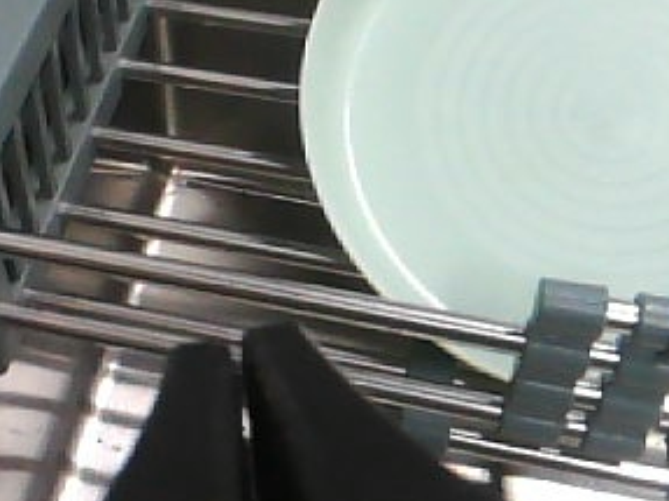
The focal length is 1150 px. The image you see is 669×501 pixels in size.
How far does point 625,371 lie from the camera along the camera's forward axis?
27.0 cm

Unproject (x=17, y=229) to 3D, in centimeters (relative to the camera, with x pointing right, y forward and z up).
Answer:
(-7.7, 27.1, 0.5)

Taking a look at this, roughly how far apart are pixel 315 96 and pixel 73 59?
70mm

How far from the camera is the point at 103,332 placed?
0.288m

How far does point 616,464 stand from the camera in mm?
289

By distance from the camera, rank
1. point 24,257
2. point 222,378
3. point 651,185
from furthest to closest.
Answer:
point 651,185, point 24,257, point 222,378

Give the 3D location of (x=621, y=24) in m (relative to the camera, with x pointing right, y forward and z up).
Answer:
(0.086, 0.362, 0.069)

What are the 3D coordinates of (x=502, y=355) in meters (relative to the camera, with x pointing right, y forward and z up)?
(0.039, 0.277, -0.024)

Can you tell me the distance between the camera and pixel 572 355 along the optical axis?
26.2 centimetres

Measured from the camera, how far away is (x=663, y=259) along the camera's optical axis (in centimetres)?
35.7

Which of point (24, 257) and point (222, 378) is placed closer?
point (222, 378)

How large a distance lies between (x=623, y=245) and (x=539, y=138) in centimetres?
4.0

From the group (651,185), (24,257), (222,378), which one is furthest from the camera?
(651,185)

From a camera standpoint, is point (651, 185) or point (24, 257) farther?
point (651, 185)

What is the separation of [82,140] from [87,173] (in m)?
0.014

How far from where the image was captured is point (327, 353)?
334mm

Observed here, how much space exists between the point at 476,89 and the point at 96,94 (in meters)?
0.115

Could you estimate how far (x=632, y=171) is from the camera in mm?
365

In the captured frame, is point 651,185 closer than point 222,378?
No

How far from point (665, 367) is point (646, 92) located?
0.125 m

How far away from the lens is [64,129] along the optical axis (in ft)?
1.049

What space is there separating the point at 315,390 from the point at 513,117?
267mm

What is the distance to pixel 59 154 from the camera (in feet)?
1.052
